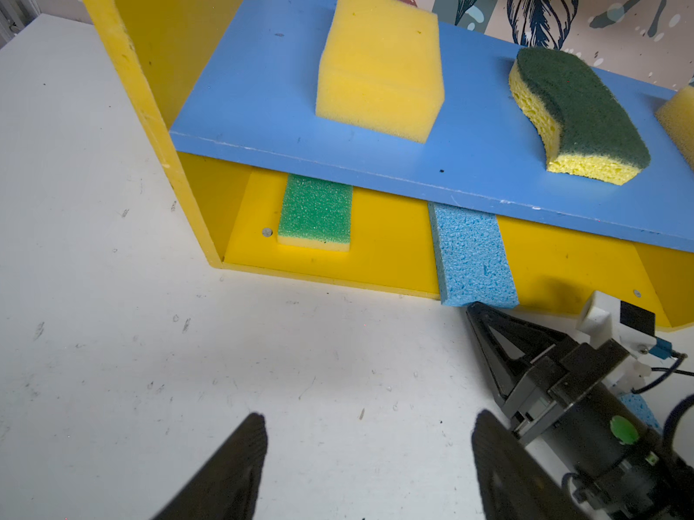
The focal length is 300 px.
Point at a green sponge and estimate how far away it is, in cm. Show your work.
Pixel: (315, 221)
Endpoints: (282, 208), (350, 219)
Size in pixels = sqrt((350 - 282)^2 + (219 - 208)^2) = 69 px
Real size ≈ 6.5 cm
Distance = focal length * real size / size in pixels = 300 * 6.5 / 69 = 28.3 cm
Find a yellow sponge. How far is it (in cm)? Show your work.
Pixel: (379, 80)
Endpoints: (324, 49), (442, 79)
Size in pixels = sqrt((442 - 324)^2 + (79 - 49)^2) = 122 px
Real size ≈ 6.8 cm
Distance = focal length * real size / size in pixels = 300 * 6.8 / 122 = 16.7 cm
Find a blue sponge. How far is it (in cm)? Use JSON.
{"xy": [472, 266], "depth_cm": 29.7}
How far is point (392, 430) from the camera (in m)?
0.24
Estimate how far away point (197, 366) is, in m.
0.23
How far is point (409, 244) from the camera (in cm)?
31.3
